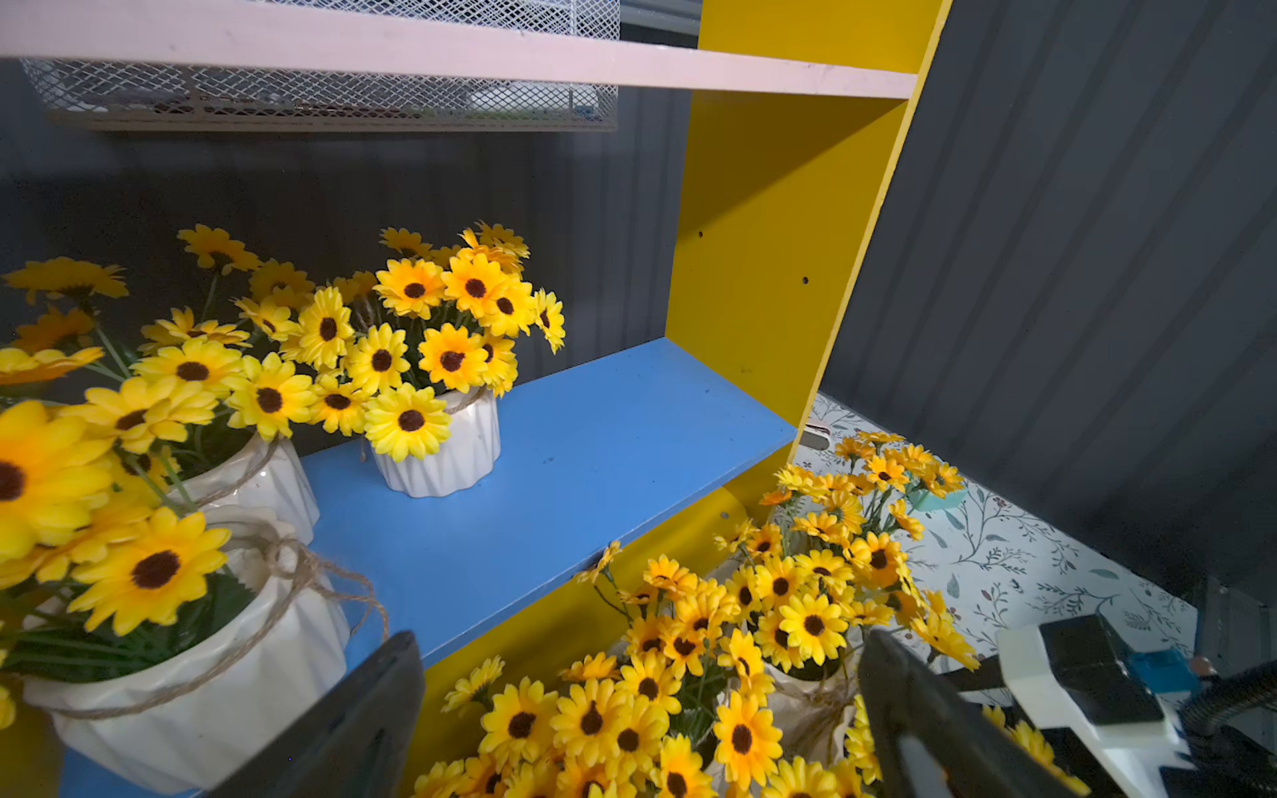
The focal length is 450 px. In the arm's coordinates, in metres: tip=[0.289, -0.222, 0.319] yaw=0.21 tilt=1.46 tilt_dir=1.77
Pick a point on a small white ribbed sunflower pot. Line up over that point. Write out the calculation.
Small white ribbed sunflower pot: pixel (277, 486)
Spot straight below the gripper: below the image
Offset right in the image ≈ -0.204 m
Offset up in the image ≈ 0.141 m
Image right, in the arm's axes = (cos(yaw), sin(yaw)) = (cos(0.21), sin(0.21)) = (0.978, 0.208)
Image up, in the arm's axes = (-sin(yaw), cos(yaw)) = (-0.208, 0.978)
Move = offset right × image right + offset up × image up = -0.204 × (0.978, 0.208) + 0.141 × (-0.208, 0.978) = (-0.229, 0.095) m
New position = tip + move = (0.289, -0.222) + (-0.229, 0.095) = (0.060, -0.127) m
Distance to move = √((-0.229)² + 0.095²) = 0.248 m
Lined up before moving (within 0.02 m)? 0.248 ≥ 0.02, so no
